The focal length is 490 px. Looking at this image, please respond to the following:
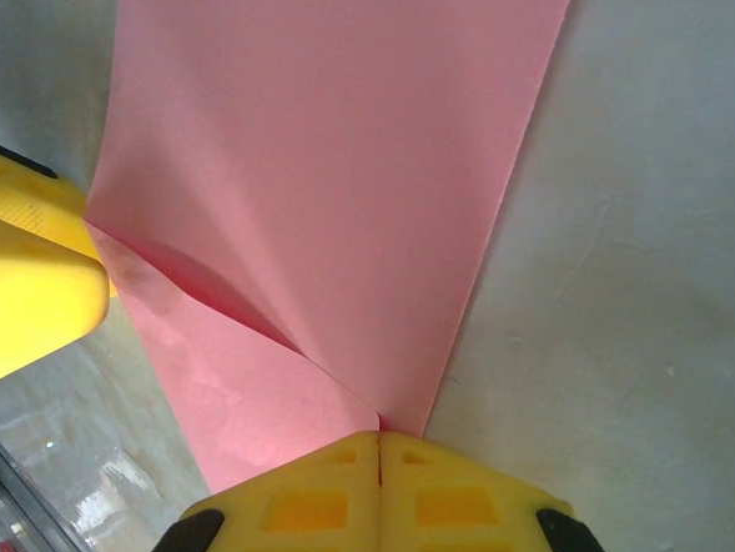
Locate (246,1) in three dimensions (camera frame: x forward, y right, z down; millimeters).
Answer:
(87, -22, -49)

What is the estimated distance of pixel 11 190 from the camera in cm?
11.9

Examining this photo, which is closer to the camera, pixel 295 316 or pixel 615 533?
pixel 615 533

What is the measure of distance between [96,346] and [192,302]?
0.07 metres

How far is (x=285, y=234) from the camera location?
96 millimetres

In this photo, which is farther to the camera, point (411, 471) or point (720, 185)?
point (411, 471)

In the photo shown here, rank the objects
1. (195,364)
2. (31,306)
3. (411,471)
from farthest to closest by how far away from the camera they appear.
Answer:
(195,364), (31,306), (411,471)

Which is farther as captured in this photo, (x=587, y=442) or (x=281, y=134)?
(x=281, y=134)

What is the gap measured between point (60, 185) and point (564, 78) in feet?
0.44

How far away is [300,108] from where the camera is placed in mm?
86

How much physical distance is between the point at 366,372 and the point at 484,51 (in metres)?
0.06

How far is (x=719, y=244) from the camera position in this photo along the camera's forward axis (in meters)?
0.06

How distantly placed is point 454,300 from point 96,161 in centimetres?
11.0

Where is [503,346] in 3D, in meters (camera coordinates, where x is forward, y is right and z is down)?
(0.074, 0.021, 0.011)

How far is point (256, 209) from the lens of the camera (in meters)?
0.10

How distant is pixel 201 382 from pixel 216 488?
0.110 ft

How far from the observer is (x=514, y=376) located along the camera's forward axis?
0.07 m

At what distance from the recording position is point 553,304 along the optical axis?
2.68 inches

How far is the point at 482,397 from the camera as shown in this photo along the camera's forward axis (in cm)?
7.9

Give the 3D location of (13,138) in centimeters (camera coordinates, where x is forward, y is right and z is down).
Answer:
(16.2, -11.8, -4.6)

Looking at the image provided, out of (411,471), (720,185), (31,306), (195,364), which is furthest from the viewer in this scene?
(195,364)

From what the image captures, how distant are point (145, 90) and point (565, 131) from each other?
95 millimetres

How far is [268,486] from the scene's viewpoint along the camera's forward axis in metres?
0.07
